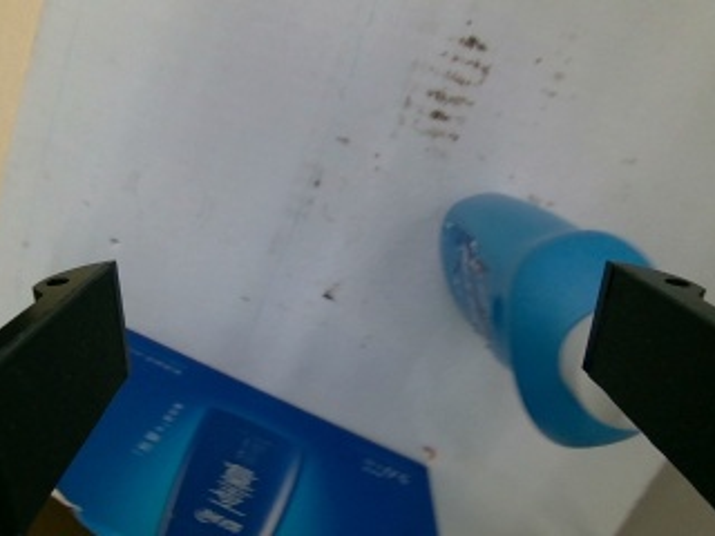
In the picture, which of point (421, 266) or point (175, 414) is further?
point (421, 266)

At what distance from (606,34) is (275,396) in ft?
1.022

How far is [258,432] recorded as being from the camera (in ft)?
0.977

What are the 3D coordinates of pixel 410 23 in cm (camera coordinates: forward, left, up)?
(29.5, -3.1, 14.8)

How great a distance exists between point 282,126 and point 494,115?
13.2cm

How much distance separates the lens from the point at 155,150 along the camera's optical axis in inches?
12.35

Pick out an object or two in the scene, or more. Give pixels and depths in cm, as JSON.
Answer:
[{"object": "box", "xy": [242, 470], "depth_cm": 26.0}, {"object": "bottle", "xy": [521, 302], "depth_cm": 16.7}]

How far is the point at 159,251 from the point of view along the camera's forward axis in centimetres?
32.8

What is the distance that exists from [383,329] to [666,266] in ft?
0.598

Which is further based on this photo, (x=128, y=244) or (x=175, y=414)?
(x=128, y=244)

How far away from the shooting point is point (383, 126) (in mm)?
308

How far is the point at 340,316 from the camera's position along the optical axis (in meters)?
0.334

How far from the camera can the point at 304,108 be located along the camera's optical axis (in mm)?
307

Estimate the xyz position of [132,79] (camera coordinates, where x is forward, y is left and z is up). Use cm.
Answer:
(30.4, 14.8, 12.5)

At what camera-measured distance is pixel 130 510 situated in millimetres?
201

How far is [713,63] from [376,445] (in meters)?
0.315

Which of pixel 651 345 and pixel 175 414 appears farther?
pixel 175 414

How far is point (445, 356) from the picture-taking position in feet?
1.110
